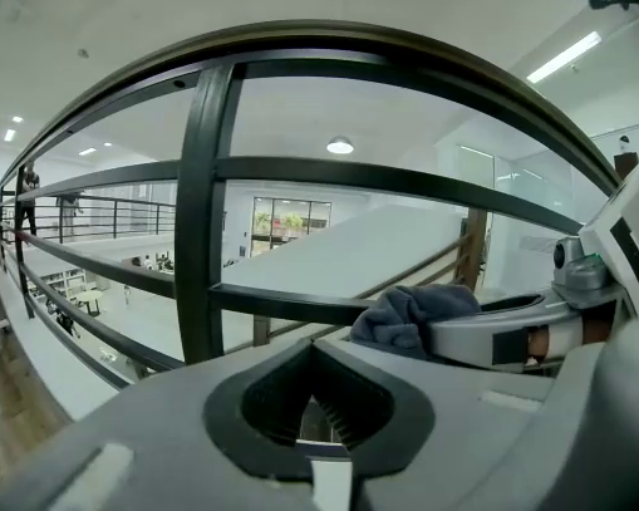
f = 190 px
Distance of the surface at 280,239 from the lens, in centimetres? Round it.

The depth of the surface at 280,239 is 777 centimetres.

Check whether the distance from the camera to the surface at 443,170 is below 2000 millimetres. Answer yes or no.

No

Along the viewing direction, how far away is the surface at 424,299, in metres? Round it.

The surface at 424,299 lies at roughly 0.14 metres from the camera.

